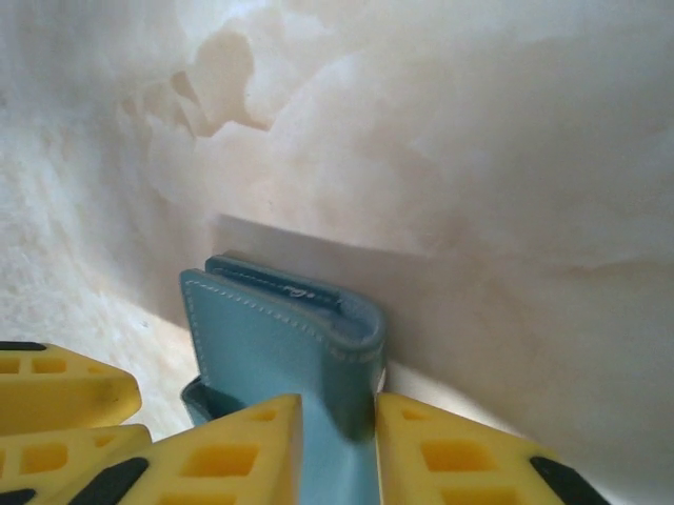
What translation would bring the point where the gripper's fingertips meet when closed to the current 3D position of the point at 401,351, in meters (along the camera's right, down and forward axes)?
(0.016, -0.011, 0.012)

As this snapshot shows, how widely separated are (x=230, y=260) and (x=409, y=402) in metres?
0.076

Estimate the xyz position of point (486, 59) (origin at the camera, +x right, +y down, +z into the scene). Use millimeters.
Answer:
(27, -35, 73)

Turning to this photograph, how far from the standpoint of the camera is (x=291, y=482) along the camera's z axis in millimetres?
80

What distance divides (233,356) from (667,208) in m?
0.103

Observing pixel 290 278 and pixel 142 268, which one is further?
pixel 142 268

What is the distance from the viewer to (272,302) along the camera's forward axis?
0.101 meters

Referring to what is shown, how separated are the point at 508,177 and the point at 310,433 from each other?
74mm

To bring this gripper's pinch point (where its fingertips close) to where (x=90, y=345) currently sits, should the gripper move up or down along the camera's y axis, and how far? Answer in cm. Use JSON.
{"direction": "down", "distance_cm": 2.3}

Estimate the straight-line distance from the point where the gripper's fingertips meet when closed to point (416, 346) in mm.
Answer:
24

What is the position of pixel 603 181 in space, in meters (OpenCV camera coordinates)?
(0.044, -0.012, 0.068)

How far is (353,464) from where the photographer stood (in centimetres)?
9.4

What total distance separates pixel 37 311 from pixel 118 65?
26.7cm

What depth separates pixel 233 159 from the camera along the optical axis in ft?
0.408

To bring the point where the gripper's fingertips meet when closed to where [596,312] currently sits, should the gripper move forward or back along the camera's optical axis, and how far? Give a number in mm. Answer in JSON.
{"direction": "back", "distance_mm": 19}

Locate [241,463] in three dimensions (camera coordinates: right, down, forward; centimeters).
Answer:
(-1.6, 3.5, 7.0)

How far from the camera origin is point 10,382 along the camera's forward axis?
127 mm

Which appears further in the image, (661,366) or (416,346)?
(416,346)

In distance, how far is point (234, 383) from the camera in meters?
0.121

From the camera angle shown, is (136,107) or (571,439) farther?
(136,107)

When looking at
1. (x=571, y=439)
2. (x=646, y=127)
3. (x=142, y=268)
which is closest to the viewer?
(x=646, y=127)

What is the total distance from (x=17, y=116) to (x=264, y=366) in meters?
0.228

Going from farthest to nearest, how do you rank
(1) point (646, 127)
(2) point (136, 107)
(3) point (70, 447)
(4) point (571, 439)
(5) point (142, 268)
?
(5) point (142, 268)
(2) point (136, 107)
(3) point (70, 447)
(4) point (571, 439)
(1) point (646, 127)

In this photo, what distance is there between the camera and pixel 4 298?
0.393 meters

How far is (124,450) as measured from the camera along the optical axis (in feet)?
0.373

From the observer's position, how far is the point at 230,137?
4.83 inches

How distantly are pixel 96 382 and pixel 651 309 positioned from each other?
0.519ft
